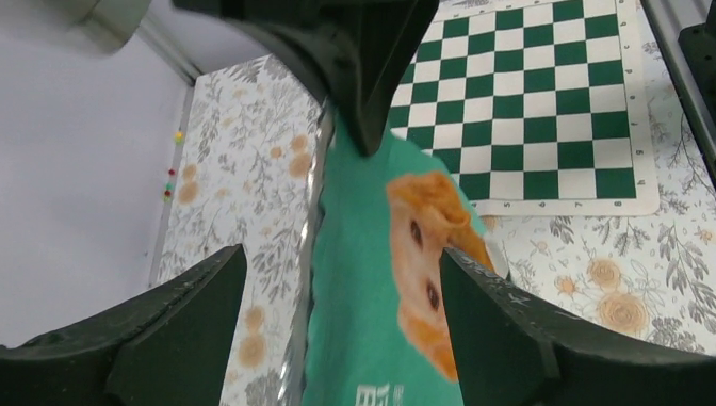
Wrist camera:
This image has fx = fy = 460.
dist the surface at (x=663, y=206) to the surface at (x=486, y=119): 0.217m.
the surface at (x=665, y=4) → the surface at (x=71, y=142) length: 0.787m.
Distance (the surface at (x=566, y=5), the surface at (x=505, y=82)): 0.140m.
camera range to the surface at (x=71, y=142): 0.614m.
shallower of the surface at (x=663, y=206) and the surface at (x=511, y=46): The surface at (x=663, y=206).
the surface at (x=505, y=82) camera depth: 0.600m.
